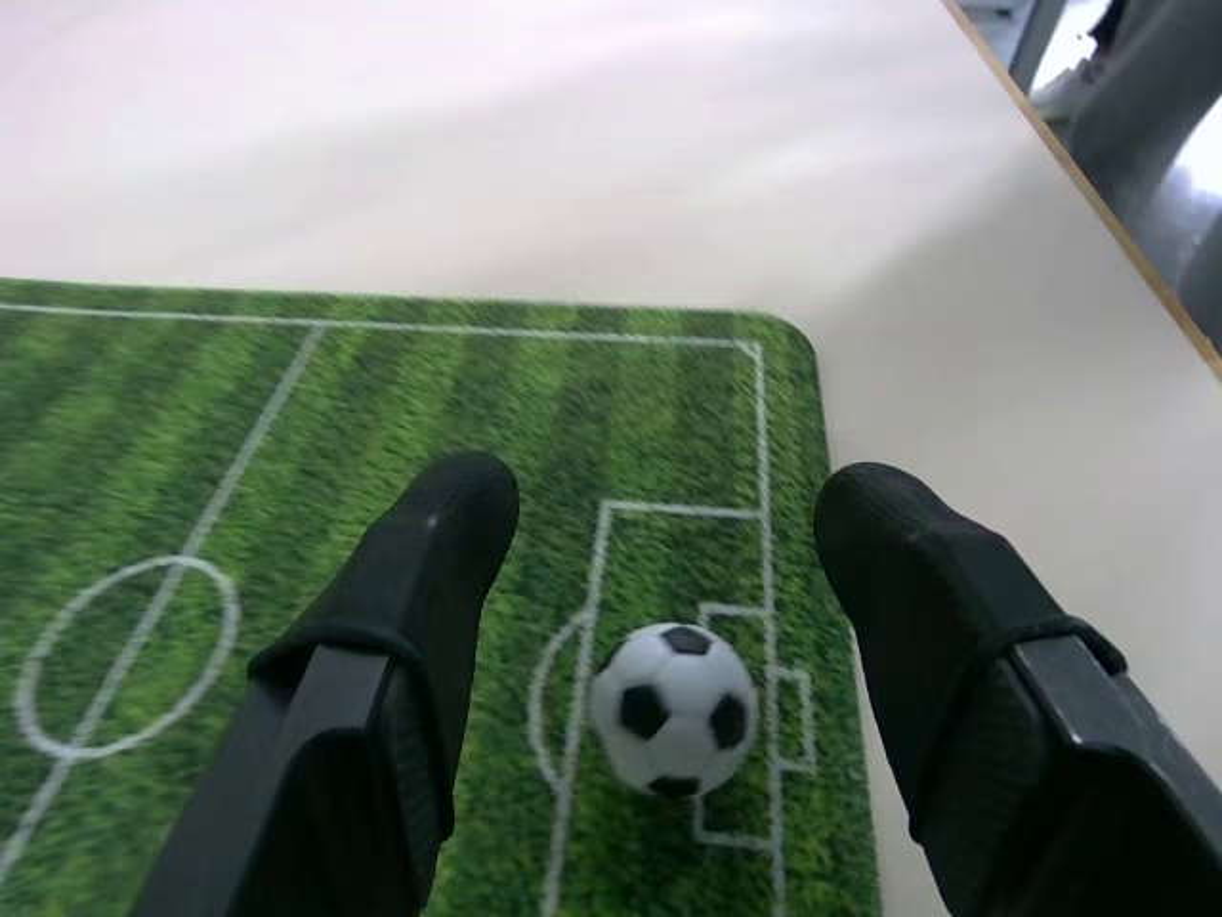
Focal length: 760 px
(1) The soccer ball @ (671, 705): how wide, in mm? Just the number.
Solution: 24
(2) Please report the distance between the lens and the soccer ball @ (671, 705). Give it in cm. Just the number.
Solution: 10.8
